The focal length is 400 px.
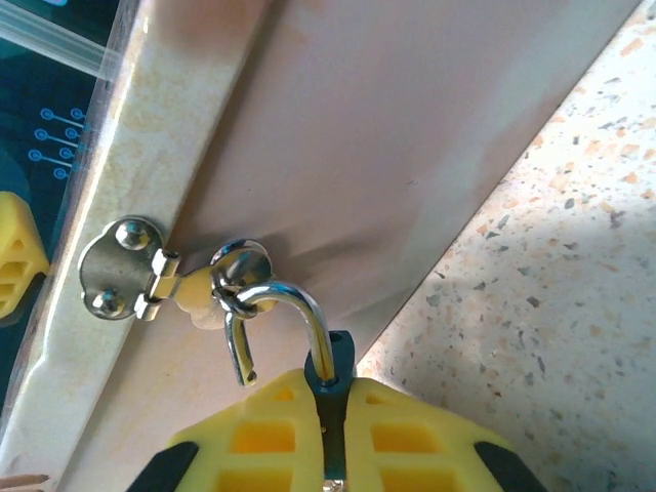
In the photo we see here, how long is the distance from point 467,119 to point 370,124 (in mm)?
23

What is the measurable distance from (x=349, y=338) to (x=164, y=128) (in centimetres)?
6.1

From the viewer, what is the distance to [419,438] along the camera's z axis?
0.07 metres

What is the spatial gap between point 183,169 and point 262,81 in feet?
0.06

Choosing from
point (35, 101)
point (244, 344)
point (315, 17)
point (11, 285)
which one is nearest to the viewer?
point (315, 17)

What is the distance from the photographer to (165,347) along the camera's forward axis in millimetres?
91

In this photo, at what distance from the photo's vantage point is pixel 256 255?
3.21 inches

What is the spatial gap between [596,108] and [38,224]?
780mm

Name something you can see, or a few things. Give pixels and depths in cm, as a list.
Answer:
- padlock [335,361]: 9.0 cm
- silver shackle [297,299]: 8.0 cm

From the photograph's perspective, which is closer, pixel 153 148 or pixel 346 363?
pixel 153 148

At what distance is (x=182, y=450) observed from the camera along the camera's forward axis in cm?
6.1

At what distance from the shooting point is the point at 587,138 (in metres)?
0.09

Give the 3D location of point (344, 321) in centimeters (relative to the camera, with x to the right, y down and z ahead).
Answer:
(0.4, 2.0, 11.3)

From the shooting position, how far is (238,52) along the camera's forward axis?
59mm

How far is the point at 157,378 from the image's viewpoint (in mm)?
96

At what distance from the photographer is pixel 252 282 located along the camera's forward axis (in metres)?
0.08

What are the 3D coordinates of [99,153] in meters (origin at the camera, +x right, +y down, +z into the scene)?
(-0.036, -0.015, 0.062)

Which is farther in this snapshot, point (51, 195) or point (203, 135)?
point (51, 195)
